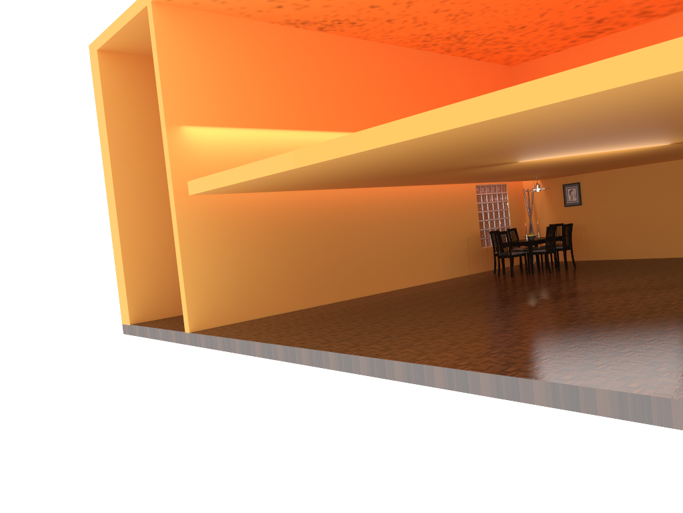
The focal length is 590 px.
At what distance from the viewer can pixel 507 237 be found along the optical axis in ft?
33.4

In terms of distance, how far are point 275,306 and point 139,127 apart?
12.0 ft

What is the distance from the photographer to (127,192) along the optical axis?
916cm

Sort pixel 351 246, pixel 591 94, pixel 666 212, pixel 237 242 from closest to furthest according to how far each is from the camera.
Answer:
pixel 591 94 → pixel 237 242 → pixel 351 246 → pixel 666 212

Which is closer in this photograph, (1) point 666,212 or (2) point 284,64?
(2) point 284,64

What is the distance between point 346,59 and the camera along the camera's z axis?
952 centimetres

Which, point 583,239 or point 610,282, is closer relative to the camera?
point 610,282

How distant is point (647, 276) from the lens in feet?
27.4

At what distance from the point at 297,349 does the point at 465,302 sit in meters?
2.77

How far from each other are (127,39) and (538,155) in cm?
603

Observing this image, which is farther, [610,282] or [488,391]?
[610,282]

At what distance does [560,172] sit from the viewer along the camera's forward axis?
34.3ft

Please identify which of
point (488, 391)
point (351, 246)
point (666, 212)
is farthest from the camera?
point (666, 212)

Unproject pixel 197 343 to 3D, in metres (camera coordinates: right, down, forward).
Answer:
(-1.81, 1.09, 7.44)

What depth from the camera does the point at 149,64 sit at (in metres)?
9.46

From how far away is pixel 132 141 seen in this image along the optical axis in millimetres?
9245

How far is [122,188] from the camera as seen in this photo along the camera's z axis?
911cm

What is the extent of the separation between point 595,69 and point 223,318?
228 inches

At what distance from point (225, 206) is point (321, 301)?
2.12 meters

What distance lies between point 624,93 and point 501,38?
7702 mm

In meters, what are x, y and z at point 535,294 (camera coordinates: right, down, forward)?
(2.56, 0.50, 7.79)

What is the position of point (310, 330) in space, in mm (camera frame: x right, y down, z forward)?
(-355, 844, 6774)

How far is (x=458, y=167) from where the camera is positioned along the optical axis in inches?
288
